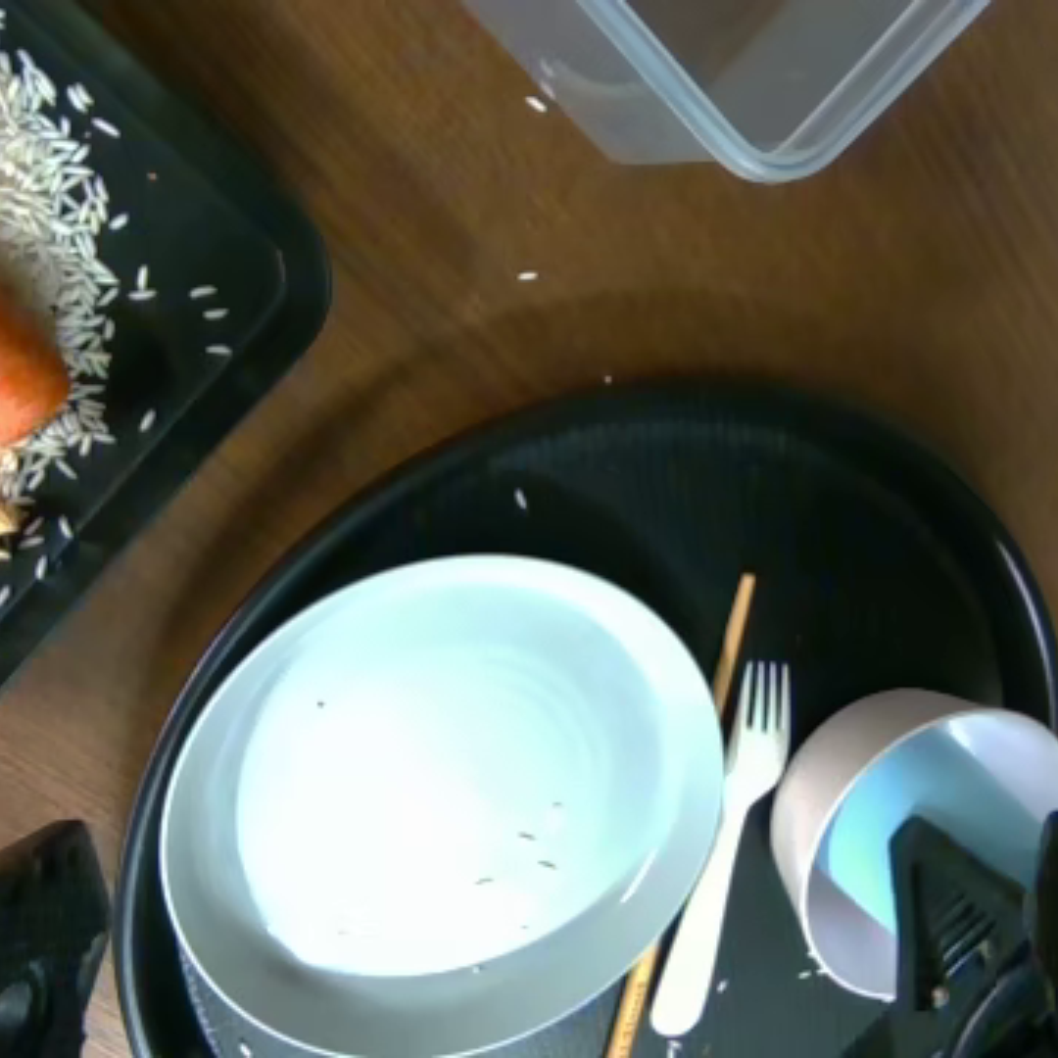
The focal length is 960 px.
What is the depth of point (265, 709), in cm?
29.8
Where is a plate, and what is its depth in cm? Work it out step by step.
Pixel: (439, 812)
Endpoints: (166, 806), (718, 806)
Apparent size = 718 - 166 = 552 px
True size ≈ 18.8 cm
Distance from the camera = focal length * true size / apparent size = 960 * 18.8 / 552 = 32.7 cm
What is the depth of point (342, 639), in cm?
30.0
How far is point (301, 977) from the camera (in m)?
0.33
